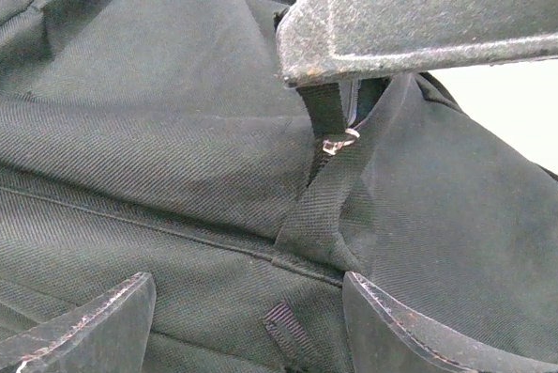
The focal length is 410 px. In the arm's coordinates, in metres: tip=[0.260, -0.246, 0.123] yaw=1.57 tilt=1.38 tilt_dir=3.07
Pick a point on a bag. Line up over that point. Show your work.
Bag: at (98, 149)
Spot straight below the gripper: (243, 286)
Error right in the image ≈ -0.060 m
Error up in the image ≈ 0.046 m
Image right, in the arm's axes = (cos(yaw), sin(yaw)) = (cos(1.57), sin(1.57)) = (0.001, 1.000)
Image up, in the arm's axes = (-sin(yaw), cos(yaw)) = (-1.000, 0.001)
Move = error right * image right + error up * image up = -0.060 * (0.001, 1.000) + 0.046 * (-1.000, 0.001) = (-0.046, -0.060) m
New position = tip + move = (0.260, -0.246) + (-0.046, -0.060) = (0.214, -0.306) m
Distance to move = sqrt((-0.046)^2 + (-0.060)^2) = 0.076 m
Lined up before the move (within 0.02 m)? 0.076 >= 0.02, so no
